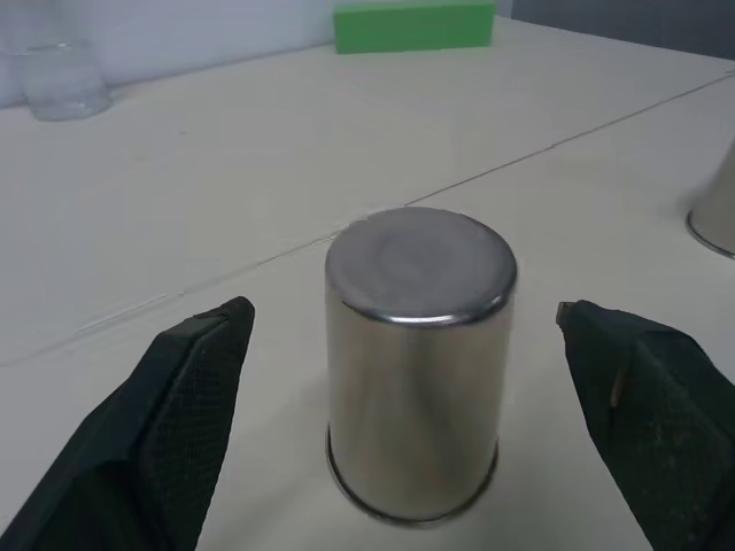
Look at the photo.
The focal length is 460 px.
Q: In this picture, how far from the camera is the cup near (419, 357)? Use a full sentence.
A: From the viewpoint of this photo, the cup near (419, 357) is 4.0 in away.
Q: Measured from the camera, is the surface at (557, 136) farther than the surface at (278, 272)?
A: yes
Q: In three-dimensional space, how far apart are the surface at (557, 136) and the surface at (62, 359)? Use a full sentence.
A: The 3D distance between the surface at (557, 136) and the surface at (62, 359) comes to 14.2 in.
Q: Not the pixel distance, the real one: how far is the cup near (419, 357) from the surface at (625, 350)? Reply in plain English.
A: Straight-line distance, the cup near (419, 357) to the surface at (625, 350): 1.6 in.
Q: Estimate how far the surface at (293, 258) lies from the surface at (431, 518) in the physical scene. Use a full sentence.
A: Between the surface at (431, 518) and the surface at (293, 258), the distance is 5.9 in.
Q: Work out how far the surface at (278, 272) is from the surface at (649, 405). Use a full sentence.
A: The real-world distance between the surface at (278, 272) and the surface at (649, 405) is approximately 7.7 in.
Q: Give me the range from the camera to the surface at (649, 405). Use a full sentence.
A: The surface at (649, 405) has a depth from the camera of 2.7 in.
Q: I'd like the distance from the camera to the surface at (62, 359). Use a full sentence.
A: Measured from the camera, the surface at (62, 359) is 7.8 in away.
